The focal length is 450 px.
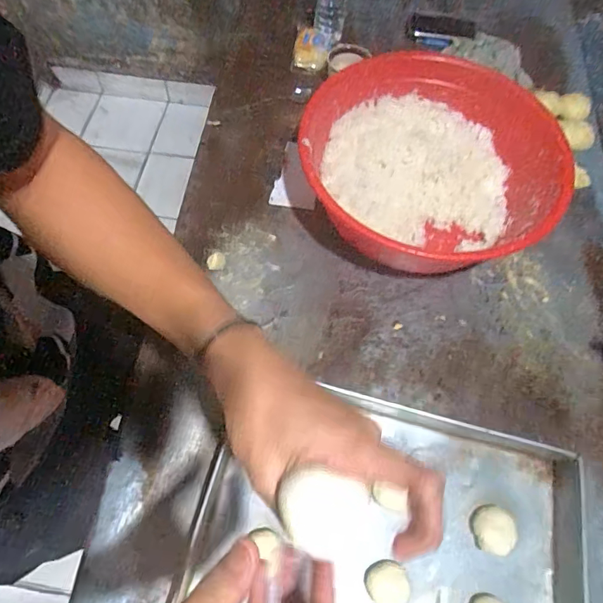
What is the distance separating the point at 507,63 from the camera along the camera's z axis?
40.71 inches

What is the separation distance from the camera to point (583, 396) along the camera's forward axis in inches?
27.47

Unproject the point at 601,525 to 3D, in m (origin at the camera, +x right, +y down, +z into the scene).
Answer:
(0.411, 0.307, 0.634)

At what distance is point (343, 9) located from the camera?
1009 millimetres

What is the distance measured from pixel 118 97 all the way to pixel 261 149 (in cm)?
151.3

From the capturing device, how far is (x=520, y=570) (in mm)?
597

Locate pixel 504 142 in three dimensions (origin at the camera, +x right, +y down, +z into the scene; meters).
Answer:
(0.377, -0.296, 0.841)

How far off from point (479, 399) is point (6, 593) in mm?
1283

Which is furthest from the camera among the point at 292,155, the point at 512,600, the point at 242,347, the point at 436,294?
the point at 292,155

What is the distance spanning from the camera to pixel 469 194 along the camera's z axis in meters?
0.837

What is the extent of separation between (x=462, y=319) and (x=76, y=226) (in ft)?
1.997

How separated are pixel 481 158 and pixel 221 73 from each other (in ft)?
4.495

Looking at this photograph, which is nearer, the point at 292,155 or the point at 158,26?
the point at 292,155

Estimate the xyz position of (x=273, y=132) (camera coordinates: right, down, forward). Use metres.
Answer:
(-0.056, -0.346, 0.913)

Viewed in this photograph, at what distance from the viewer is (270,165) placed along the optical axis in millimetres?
886

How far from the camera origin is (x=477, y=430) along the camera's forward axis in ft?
2.031

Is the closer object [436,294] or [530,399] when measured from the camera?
[530,399]

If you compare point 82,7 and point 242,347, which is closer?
point 242,347

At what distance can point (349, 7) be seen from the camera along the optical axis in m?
1.000

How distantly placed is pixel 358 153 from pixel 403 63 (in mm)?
188

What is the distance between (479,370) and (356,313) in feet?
0.684

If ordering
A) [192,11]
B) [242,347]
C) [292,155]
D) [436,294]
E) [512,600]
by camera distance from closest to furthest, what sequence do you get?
[242,347]
[512,600]
[436,294]
[292,155]
[192,11]

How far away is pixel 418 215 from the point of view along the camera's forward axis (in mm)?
805
